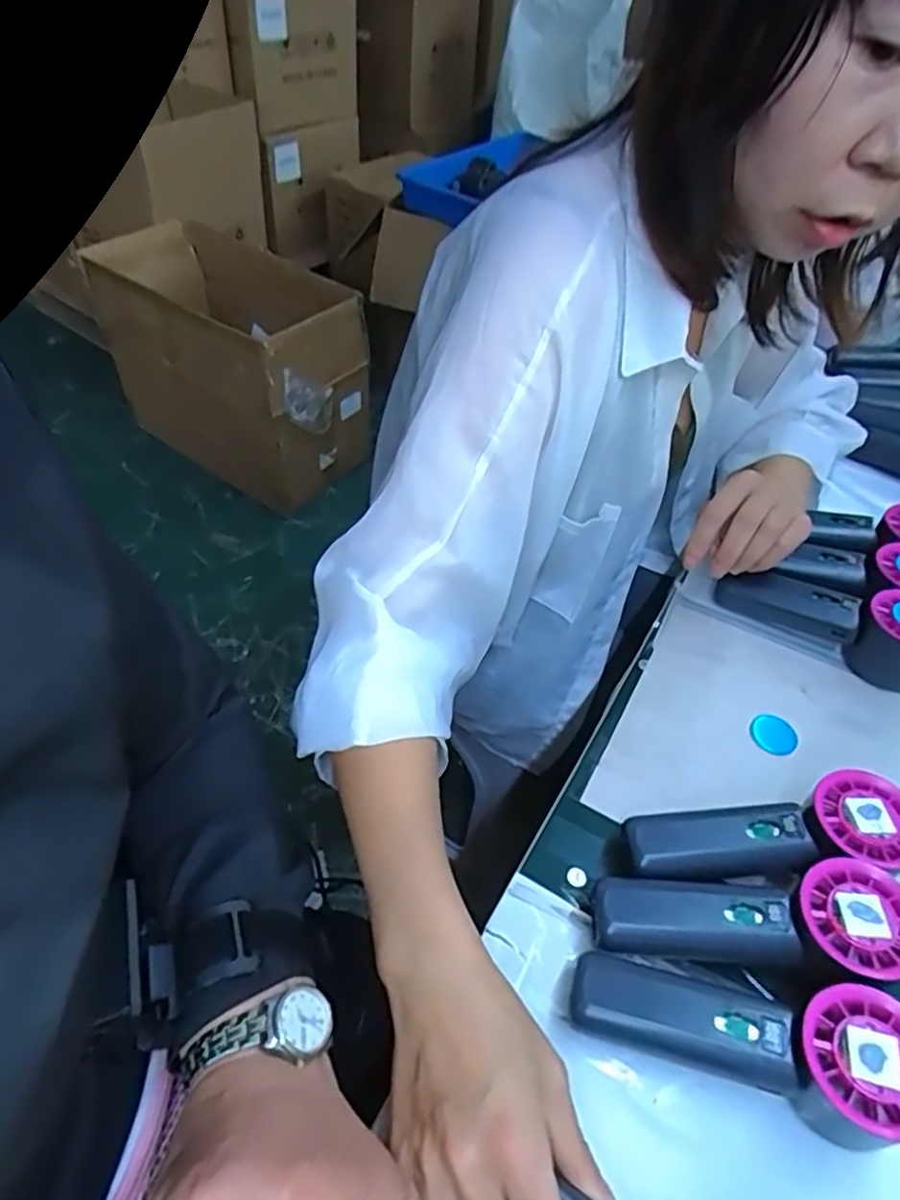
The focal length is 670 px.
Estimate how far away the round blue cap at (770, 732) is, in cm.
46.7
